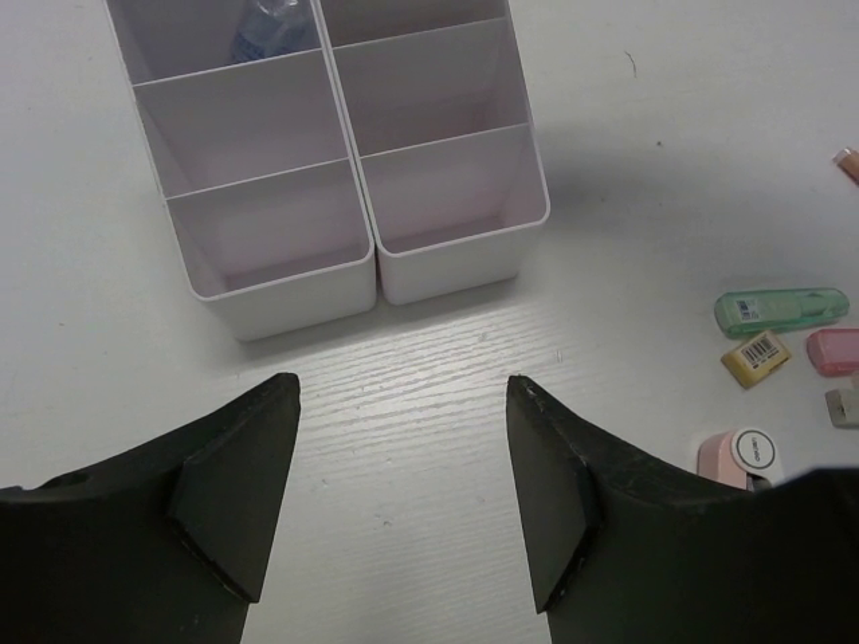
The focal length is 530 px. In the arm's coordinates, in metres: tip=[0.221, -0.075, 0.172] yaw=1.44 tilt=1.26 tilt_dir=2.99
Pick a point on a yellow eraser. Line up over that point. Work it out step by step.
Yellow eraser: at (761, 354)
Where the gripper would land: (394, 462)
Error right in the image ≈ 0.223 m
Error up in the image ≈ 0.063 m
Image right, in the arm's axes = (cos(yaw), sin(yaw)) = (cos(1.44), sin(1.44)) = (0.130, 0.991)
Image up, in the arm's axes = (-sin(yaw), cos(yaw)) = (-0.991, 0.130)
Move = error right · image right + error up · image up = 0.223 · (0.130, 0.991) + 0.063 · (-0.991, 0.130) = (-0.033, 0.229) m
New position = tip + move = (0.221, -0.075) + (-0.033, 0.229) = (0.188, 0.154) m
Length of the move = √((-0.033)² + 0.229²) = 0.231 m
Lined up to begin with (within 0.02 m)? 0.231 ≥ 0.02, so no
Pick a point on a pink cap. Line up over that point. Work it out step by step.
Pink cap: at (834, 348)
Where the gripper would land: (394, 462)
Error right in the image ≈ 0.270 m
Error up in the image ≈ 0.068 m
Image right, in the arm's axes = (cos(yaw), sin(yaw)) = (cos(1.44), sin(1.44)) = (0.130, 0.991)
Image up, in the arm's axes = (-sin(yaw), cos(yaw)) = (-0.991, 0.130)
Move = error right · image right + error up · image up = 0.270 · (0.130, 0.991) + 0.068 · (-0.991, 0.130) = (-0.032, 0.276) m
New position = tip + move = (0.221, -0.075) + (-0.032, 0.276) = (0.189, 0.201) m
Length of the move = √((-0.032)² + 0.276²) = 0.278 m
Lined up to begin with (within 0.02 m)? 0.278 ≥ 0.02, so no
